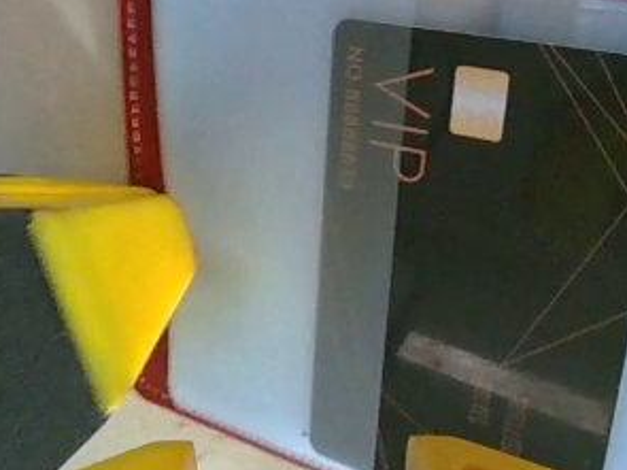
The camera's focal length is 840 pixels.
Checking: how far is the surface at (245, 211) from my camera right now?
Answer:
16.9 cm
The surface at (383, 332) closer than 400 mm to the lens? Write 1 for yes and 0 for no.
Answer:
1
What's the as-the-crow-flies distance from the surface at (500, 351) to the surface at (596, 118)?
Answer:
4.3 cm
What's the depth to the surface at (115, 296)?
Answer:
13.6 cm
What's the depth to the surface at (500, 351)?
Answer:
14.3 cm
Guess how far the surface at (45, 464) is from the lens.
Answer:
13.1 cm
